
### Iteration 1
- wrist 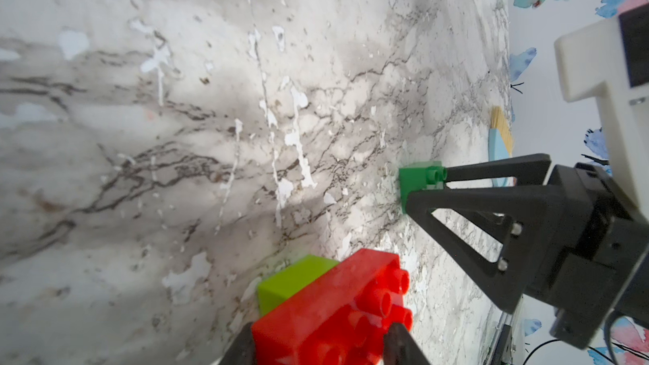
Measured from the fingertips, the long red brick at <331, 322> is 22 millimeters away.

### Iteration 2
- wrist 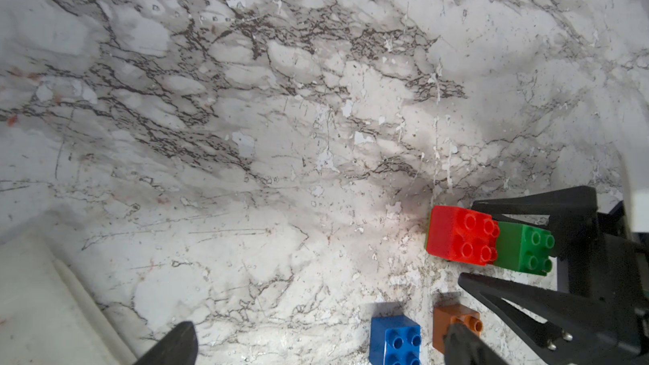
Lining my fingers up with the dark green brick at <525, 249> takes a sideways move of 141 millimeters to the right.

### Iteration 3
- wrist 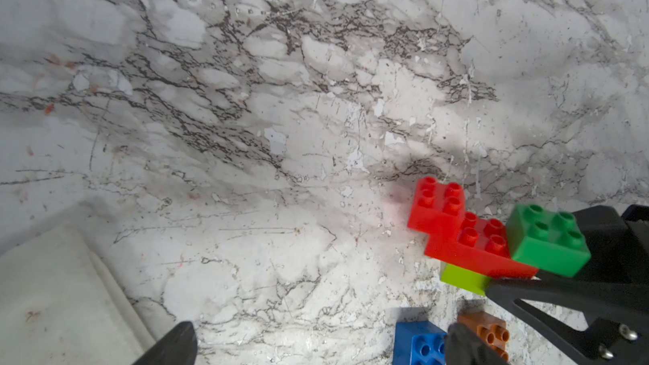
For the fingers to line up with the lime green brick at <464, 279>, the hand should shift 95 millimeters to the right.
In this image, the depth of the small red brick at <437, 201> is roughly 171 millimeters.
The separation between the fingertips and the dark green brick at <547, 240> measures 139 millimeters.

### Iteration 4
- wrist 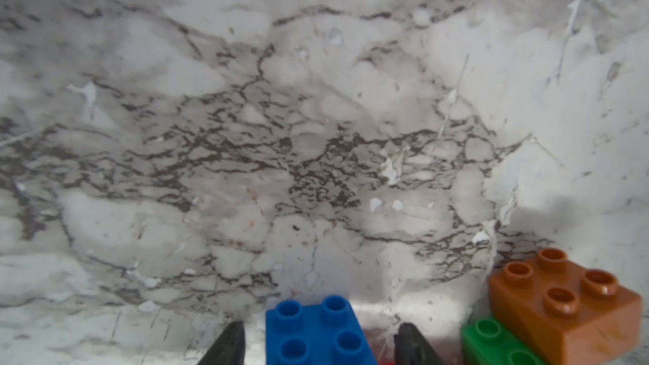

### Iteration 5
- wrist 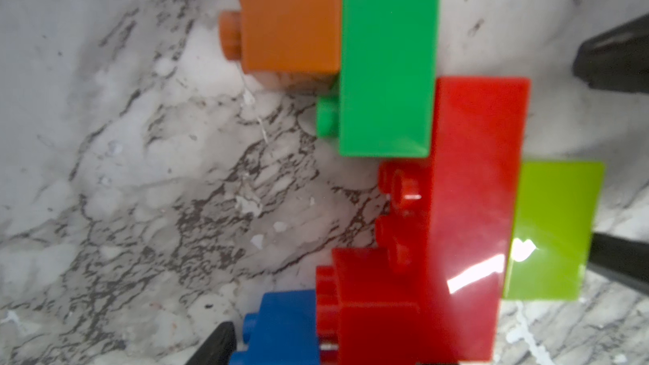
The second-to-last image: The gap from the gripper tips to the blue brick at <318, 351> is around 16 millimeters.
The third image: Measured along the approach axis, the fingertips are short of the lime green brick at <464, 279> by 68 millimeters.
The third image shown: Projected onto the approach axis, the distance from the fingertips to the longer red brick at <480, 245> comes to 69 millimeters.
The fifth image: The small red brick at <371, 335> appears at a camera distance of 63 millimeters.
